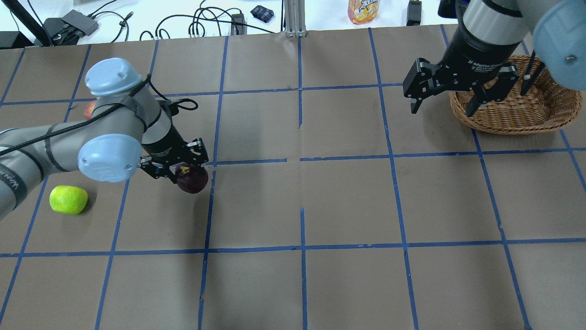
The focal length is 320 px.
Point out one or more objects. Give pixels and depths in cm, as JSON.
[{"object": "orange juice bottle", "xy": [360, 12], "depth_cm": 114.9}, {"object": "black power adapter", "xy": [414, 8], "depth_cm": 116.1}, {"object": "dark blue checkered pouch", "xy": [263, 14], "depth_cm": 120.6}, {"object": "aluminium frame post", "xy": [295, 25], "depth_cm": 102.7}, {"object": "grey adapter box", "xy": [87, 24], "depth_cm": 122.8}]
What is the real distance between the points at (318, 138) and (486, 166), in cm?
44.8
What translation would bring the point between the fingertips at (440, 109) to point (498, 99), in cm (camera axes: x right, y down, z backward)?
6.4, -0.7, 5.6
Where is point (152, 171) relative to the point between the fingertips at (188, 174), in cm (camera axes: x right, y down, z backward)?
-5.7, -0.9, 6.9
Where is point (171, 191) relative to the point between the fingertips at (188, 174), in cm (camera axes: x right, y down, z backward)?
-7.5, 4.9, -9.0
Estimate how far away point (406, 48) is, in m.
1.030
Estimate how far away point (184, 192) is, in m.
0.864
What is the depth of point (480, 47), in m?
0.386
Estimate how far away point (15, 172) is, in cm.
41.6
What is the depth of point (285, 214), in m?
0.823
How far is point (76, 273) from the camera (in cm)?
78.9
